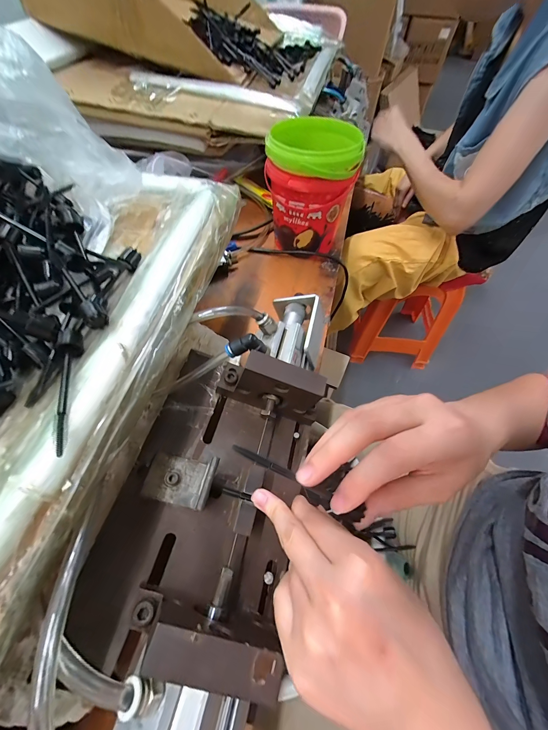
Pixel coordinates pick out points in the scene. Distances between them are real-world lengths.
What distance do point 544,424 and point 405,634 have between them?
0.238 m

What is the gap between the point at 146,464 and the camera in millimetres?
228

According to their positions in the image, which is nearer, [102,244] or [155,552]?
[155,552]

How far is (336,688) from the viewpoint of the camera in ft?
0.392

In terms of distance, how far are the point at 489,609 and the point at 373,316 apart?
930 millimetres

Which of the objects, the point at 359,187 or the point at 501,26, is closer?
the point at 501,26

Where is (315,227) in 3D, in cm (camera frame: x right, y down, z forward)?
(6.4, -21.5, 42.1)

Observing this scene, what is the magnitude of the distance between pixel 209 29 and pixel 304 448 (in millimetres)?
826

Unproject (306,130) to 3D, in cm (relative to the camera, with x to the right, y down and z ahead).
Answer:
(4.9, -36.0, 41.5)

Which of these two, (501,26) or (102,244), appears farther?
(501,26)

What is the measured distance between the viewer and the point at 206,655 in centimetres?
13.6

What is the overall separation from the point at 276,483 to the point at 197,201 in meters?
0.293

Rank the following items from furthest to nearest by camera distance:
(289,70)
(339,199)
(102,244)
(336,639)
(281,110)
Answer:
(289,70), (281,110), (339,199), (102,244), (336,639)

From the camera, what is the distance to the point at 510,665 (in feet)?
0.755

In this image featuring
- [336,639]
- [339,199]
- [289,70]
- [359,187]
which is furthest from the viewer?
[359,187]

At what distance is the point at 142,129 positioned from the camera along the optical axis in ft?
1.654

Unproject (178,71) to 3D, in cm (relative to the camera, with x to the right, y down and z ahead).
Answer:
(-19.1, -58.4, 53.8)

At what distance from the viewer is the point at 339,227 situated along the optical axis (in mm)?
536

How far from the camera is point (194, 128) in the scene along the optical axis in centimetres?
47.5

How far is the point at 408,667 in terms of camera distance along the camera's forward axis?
120 millimetres

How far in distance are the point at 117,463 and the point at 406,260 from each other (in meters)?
0.687

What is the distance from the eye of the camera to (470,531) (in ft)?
1.039

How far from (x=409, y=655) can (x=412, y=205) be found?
1031 mm
